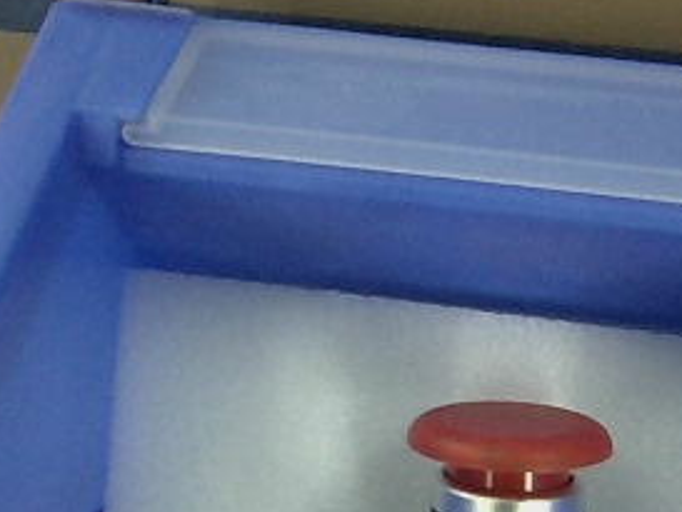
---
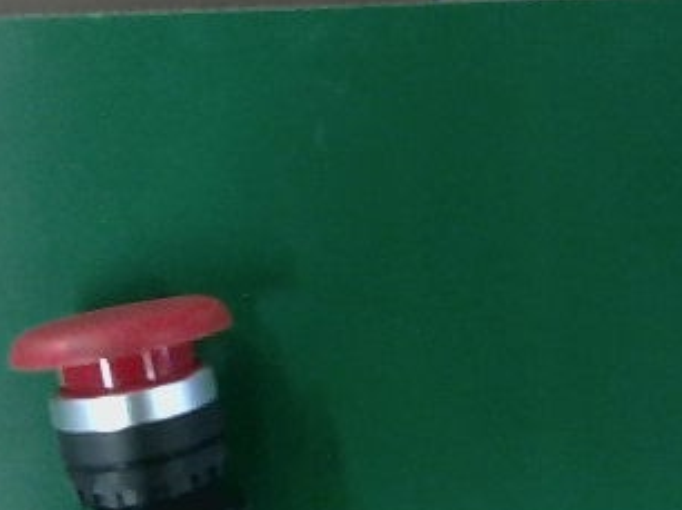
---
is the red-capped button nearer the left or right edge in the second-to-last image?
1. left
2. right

2

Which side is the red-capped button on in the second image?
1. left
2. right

1

